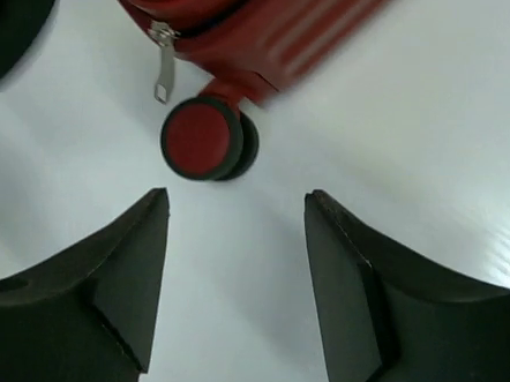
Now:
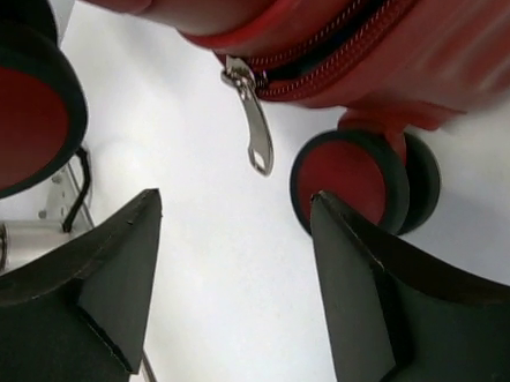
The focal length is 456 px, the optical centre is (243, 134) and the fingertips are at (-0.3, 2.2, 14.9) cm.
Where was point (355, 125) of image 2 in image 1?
[213, 92]
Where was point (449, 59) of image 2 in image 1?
[275, 43]
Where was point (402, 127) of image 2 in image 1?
[239, 98]
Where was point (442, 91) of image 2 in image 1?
[266, 68]
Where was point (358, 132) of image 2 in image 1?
[213, 98]
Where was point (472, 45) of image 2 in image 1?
[285, 38]
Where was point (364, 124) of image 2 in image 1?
[218, 91]
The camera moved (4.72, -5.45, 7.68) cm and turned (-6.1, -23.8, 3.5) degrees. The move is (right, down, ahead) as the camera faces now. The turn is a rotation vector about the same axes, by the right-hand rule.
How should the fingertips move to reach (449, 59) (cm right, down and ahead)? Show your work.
Match in image 1: (275, 43)
Lens distortion: small
Corrected for the turn = (275, 43) rotated by (6.1, 23.8, -3.5) degrees = (479, -33)
Shift in y = -33 - 59 = -92 px
Pixels from centre = -33 - 134 = -167 px
Depth = (focal length × move down - pixels from centre × move ahead) / shift = (456 × (-5.45) - (-167) × 7.68) / (-92) = (-2485.2 - (-1282.56)) / (-92) = -1202.64 / (-92) = 13.1 cm
Right of the camera = (x - centre x) × depth / focal length = (449 - 243) × 13.1 / 456 = 5.9 cm
Down from the camera = (y - centre y) × depth / focal length = (59 - 134) × 13.1 / 456 = -2.2 cm
From the fingertips = (right, down, depth) - fingertips = (5.9, -2.2, 13.1) - (-0.3, 2.2, 14.9) = (6.2, -4.4, -1.8) cm
Between the fingers? no
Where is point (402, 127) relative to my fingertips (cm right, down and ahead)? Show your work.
Match in image 1: (239, 98)
Lens distortion: small
Corrected for the turn = (239, 98) rotated by (6.1, 23.8, -3.5) degrees = (437, 37)
Shift in y = 37 - 127 = -90 px
Pixels from centre = 37 - 134 = -97 px
Depth = (focal length × move down - pixels from centre × move ahead) / shift = (456 × (-5.45) - (-97) × 7.68) / (-90) = (-2485.2 - (-744.96)) / (-90) = -1740.24 / (-90) = 19.3 cm
Right of the camera = (x - centre x) × depth / focal length = (402 - 243) × 19.3 / 456 = 6.7 cm
Down from the camera = (y - centre y) × depth / focal length = (127 - 134) × 19.3 / 456 = -0.3 cm
From the fingertips = (right, down, depth) - fingertips = (6.7, -0.3, 19.3) - (-0.3, 2.2, 14.9) = (7.0, -2.5, 4.4) cm
Between the fingers? no
